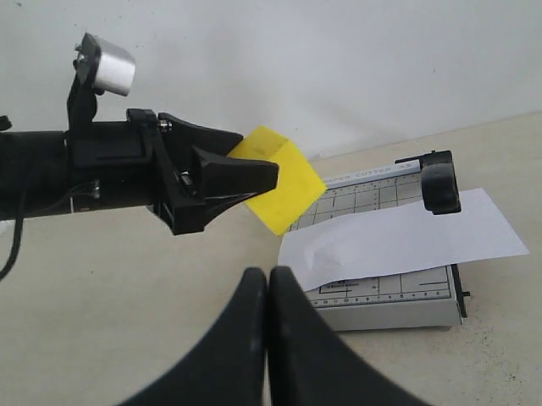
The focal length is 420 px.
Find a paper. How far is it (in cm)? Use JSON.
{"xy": [395, 240], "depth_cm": 42.7}
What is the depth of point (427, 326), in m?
0.377
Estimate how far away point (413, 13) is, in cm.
55.9
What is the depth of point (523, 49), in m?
0.552
